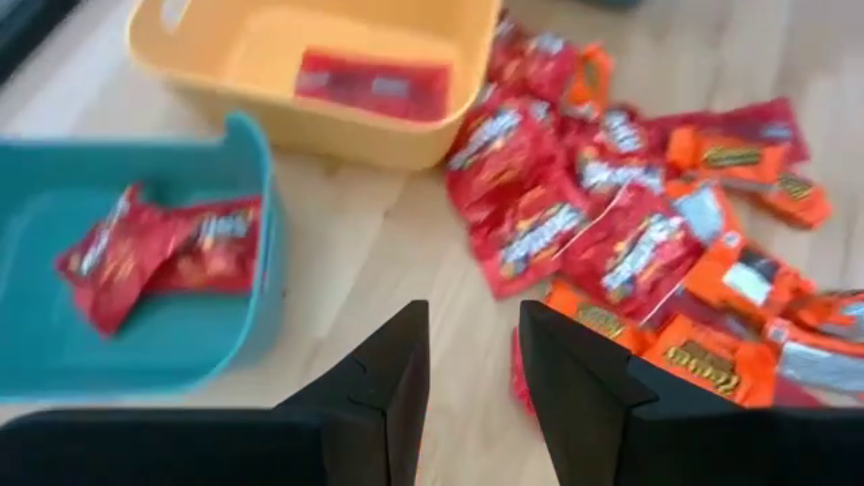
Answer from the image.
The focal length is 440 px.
**Suppose a camera move to centre the teal bin at pixel (191, 332) is too small. Which side of centre will the teal bin at pixel (191, 332) still be on, right or left?**
Left

**I want a half-size crop that includes the part of the teal bin at pixel (191, 332). Which half do I discard, left or right?**
Right

**Pushing the red candy packet at pixel (110, 265) rightward: does that bring it nearer the image centre?**
Yes

